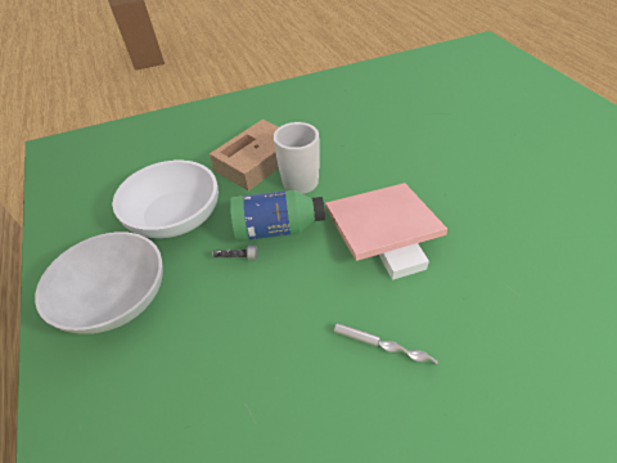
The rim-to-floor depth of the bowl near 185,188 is 3.4 cm.
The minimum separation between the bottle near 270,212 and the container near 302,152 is 3.2 cm.
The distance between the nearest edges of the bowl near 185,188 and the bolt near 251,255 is 3.9 cm.
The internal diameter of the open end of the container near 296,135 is 5.1 cm.
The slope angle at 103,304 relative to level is 0 deg.
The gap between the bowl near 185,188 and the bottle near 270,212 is 2.3 cm.
